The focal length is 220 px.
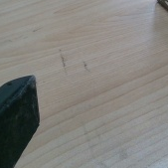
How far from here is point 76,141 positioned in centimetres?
17.6

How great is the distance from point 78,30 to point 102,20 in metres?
0.03

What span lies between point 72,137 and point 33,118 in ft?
0.30

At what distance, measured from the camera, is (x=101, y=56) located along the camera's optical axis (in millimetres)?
228

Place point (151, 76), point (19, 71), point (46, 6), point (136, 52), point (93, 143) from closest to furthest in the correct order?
point (93, 143), point (151, 76), point (136, 52), point (19, 71), point (46, 6)

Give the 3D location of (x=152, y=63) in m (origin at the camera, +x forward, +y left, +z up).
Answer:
(0.206, -0.068, 0.021)

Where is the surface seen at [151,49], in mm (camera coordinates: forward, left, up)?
(218, -71, 36)

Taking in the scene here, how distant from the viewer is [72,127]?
184 millimetres

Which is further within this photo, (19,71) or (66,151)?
(19,71)

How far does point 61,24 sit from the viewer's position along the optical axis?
11.03 inches

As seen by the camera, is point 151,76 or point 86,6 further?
point 86,6

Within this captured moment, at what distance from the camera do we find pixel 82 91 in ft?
0.67

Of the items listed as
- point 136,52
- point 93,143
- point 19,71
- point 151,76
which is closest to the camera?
point 93,143

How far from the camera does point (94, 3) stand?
0.30 meters

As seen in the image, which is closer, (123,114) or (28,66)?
(123,114)

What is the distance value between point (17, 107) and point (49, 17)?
24.0 cm

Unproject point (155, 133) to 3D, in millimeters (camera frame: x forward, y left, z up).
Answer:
(163, -55, -38)

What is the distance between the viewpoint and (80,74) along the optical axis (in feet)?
0.72

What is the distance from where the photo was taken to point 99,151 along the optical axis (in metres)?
0.17

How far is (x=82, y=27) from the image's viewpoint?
26.6cm

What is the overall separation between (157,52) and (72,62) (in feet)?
0.30
